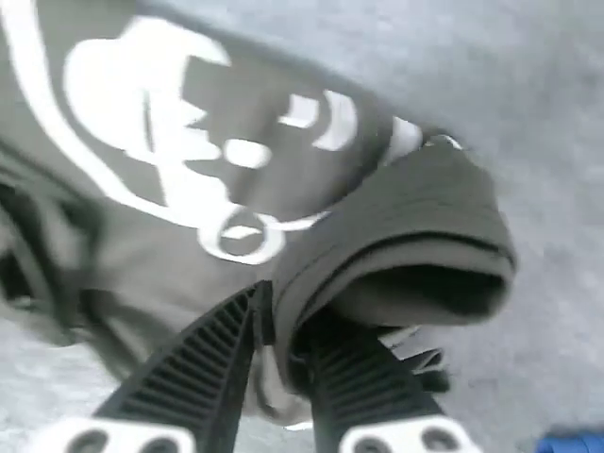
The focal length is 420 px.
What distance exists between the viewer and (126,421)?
0.076 meters

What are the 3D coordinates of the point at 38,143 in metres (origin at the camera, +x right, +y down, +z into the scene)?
(-0.098, -0.030, 0.153)

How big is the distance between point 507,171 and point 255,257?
3.94 inches

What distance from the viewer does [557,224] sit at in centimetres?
16.7

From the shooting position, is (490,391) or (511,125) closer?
(511,125)

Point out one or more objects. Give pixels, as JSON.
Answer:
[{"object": "shirt", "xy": [189, 141]}]

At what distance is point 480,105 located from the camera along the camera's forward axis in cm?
14.9

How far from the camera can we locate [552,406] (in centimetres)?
20.9

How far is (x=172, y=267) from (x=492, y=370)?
0.152 m

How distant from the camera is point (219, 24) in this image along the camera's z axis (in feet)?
0.459

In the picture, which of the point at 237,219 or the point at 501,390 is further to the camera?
the point at 501,390

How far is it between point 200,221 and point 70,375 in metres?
0.116

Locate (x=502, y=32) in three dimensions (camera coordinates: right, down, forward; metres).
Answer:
(0.062, -0.063, 0.139)

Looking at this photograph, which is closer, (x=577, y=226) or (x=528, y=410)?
(x=577, y=226)

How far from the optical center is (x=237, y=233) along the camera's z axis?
16.2cm

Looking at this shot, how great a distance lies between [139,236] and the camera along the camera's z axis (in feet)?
0.542

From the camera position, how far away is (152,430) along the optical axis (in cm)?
7.3
